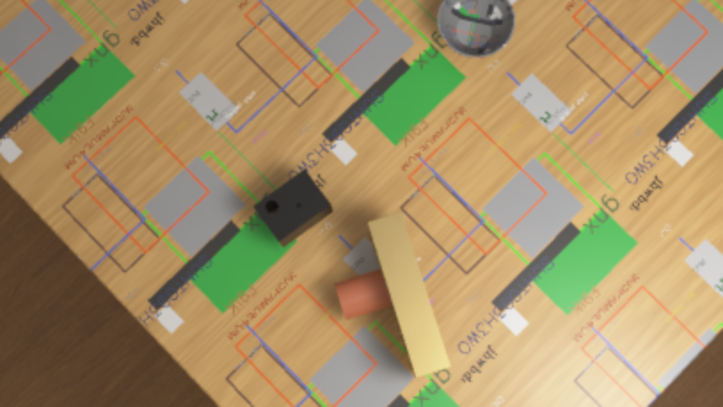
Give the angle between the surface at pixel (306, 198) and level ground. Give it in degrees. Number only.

2

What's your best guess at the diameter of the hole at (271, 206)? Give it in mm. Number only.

14

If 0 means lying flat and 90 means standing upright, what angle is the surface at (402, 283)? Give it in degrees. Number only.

0

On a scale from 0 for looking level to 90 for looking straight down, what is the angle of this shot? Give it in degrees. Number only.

81

